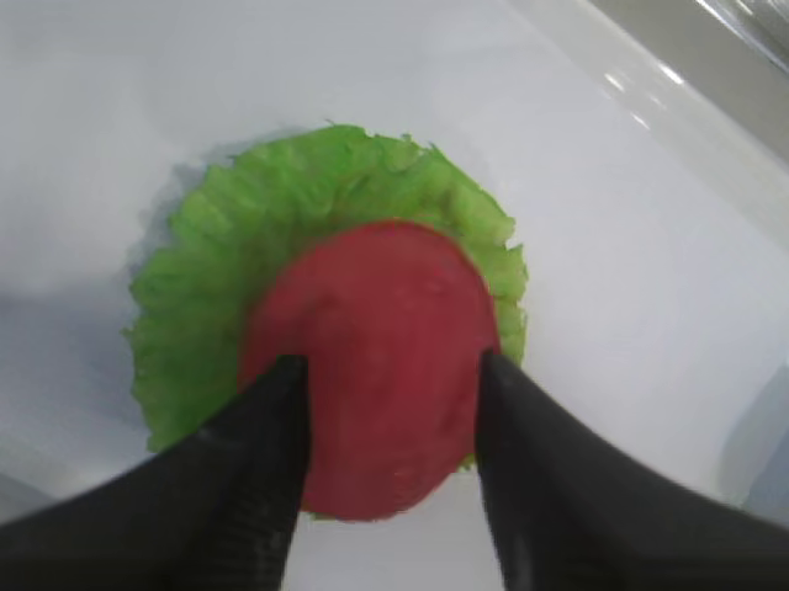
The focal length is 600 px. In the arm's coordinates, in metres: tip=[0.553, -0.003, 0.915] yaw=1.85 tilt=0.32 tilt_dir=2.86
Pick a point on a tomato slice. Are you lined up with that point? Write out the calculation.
Tomato slice: at (371, 325)
Going straight down, the gripper lands at: (390, 390)
Error right in the image ≈ -0.003 m
Error up in the image ≈ 0.013 m
Image right, in the arm's axes = (cos(yaw), sin(yaw)) = (cos(1.85), sin(1.85)) = (-0.276, 0.961)
Image up, in the arm's axes = (-sin(yaw), cos(yaw)) = (-0.961, -0.276)
Move = error right × image right + error up × image up = -0.003 × (-0.276, 0.961) + 0.013 × (-0.961, -0.276) = (-0.012, -0.006) m
Goal = tip + move = (0.553, -0.003) + (-0.012, -0.006) = (0.541, -0.009) m
Distance to move = √((-0.012)² + (-0.006)²) = 0.013 m
Lined up (within 0.02 m)? 0.013 < 0.02, so yes
